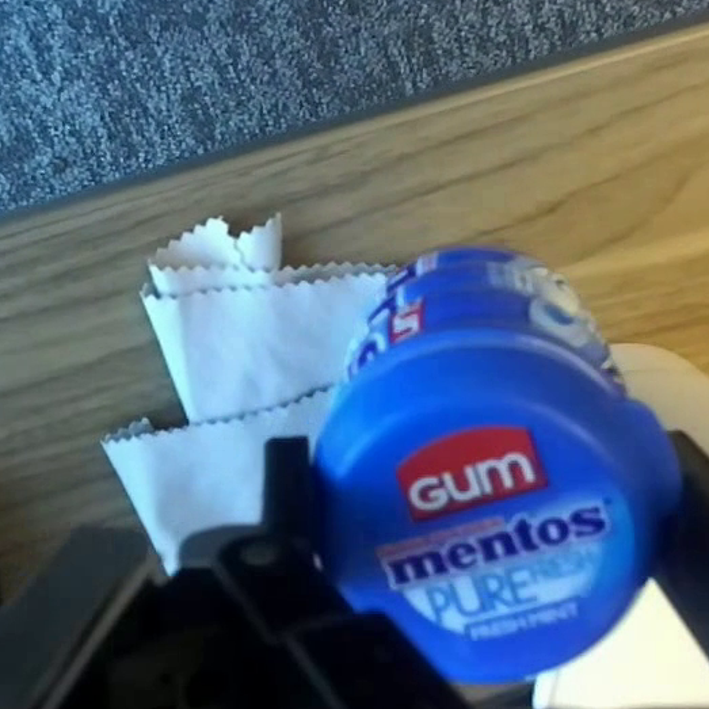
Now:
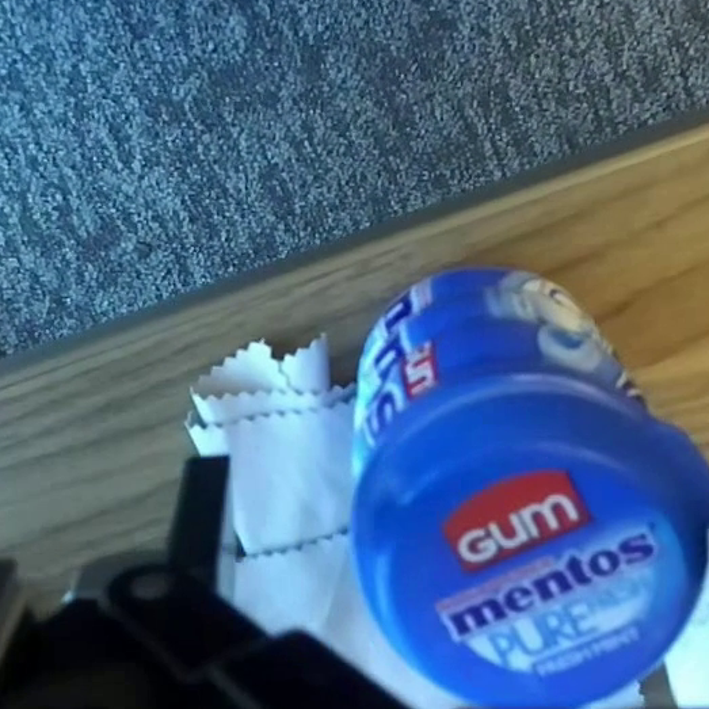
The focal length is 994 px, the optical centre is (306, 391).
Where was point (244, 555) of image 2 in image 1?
[187, 423]
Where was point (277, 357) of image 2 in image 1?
[233, 234]
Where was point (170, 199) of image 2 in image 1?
[89, 115]
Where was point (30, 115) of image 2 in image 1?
out of view
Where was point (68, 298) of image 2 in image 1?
out of view
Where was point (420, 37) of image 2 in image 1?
out of view
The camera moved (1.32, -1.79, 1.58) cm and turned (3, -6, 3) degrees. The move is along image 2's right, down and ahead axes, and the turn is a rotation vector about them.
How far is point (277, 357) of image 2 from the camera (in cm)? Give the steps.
Match in image 1: (233, 234)
Lens distortion: small
Without the rotation = (233, 234) rotated by (-3, 6, -3) degrees = (331, 289)
Shift in y = 289 - 357 = -68 px
Pixels from centre = 289 - 391 = -102 px
Depth = (focal length * move down - pixels from centre * move ahead) / shift = (994 * (-1.79) - (-102) * 1.58) / (-68) = (-1779.26 - (-161.16)) / (-68) = -1618.1 / (-68) = 23.8 cm
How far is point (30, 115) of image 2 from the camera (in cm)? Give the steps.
Match in image 1: out of view, so can't triangulate
Estimated depth: about 96.5 cm
